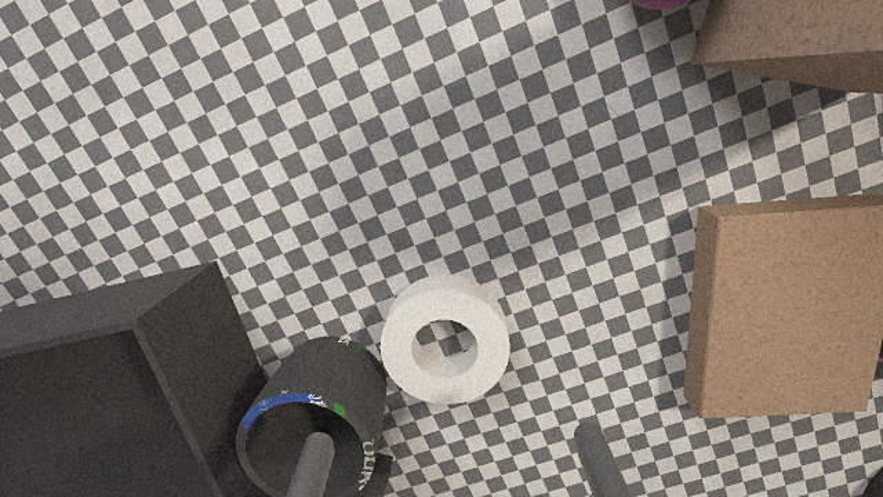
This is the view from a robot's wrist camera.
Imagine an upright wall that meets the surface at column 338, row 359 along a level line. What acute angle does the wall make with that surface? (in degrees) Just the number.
3

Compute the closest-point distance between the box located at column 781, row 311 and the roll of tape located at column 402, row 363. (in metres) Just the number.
0.090

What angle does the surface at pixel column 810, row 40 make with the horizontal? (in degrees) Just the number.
90

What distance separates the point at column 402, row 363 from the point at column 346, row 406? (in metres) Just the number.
0.038

